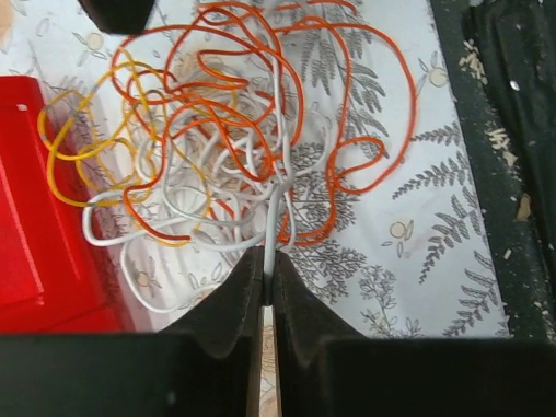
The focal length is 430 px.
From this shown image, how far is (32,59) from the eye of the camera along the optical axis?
9.36 inches

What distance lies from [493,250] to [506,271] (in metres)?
0.01

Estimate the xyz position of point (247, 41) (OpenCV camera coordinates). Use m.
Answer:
(-0.015, -0.083, 0.211)

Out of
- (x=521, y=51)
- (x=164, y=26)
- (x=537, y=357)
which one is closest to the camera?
(x=537, y=357)

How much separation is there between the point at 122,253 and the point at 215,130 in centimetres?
8.7

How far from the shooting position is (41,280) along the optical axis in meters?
0.20

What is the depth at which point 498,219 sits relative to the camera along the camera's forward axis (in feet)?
0.67

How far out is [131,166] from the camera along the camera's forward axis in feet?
0.76

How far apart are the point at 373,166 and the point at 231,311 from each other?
0.14 m

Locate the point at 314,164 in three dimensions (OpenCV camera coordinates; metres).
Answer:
(0.018, -0.021, 0.210)

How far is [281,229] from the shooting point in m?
0.21

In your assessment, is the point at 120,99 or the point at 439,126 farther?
the point at 120,99

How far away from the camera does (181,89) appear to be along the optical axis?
0.22m

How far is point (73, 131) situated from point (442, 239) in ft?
0.67

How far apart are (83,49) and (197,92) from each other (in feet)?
0.23

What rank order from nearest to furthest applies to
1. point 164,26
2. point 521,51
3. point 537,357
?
1. point 537,357
2. point 521,51
3. point 164,26

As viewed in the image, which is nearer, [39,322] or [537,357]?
[537,357]

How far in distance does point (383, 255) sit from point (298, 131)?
7.3 cm

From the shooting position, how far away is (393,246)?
0.683ft

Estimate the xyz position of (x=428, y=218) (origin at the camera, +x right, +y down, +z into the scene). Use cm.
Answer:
(7.1, 0.5, 20.4)

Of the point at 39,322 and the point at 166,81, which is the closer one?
the point at 39,322

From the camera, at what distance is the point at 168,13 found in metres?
0.22

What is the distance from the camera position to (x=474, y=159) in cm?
20.4
